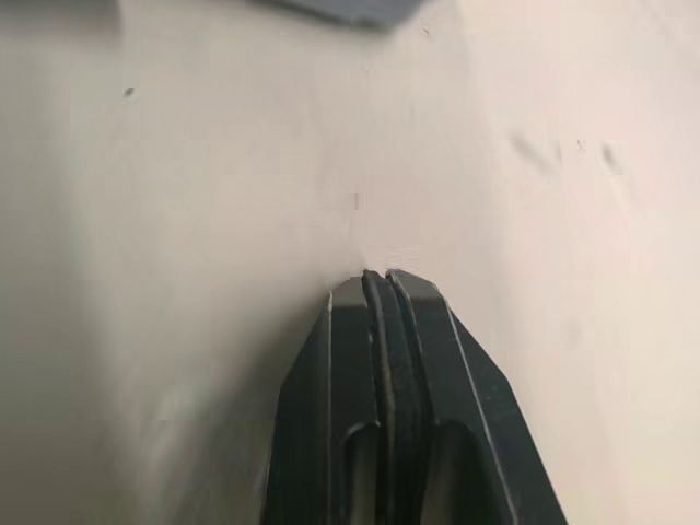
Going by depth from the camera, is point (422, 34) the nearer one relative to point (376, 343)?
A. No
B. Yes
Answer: A.
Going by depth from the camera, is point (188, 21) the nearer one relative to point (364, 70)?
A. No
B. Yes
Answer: B.
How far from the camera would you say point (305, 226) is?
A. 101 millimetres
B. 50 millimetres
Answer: A.
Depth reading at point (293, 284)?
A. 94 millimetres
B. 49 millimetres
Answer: A.
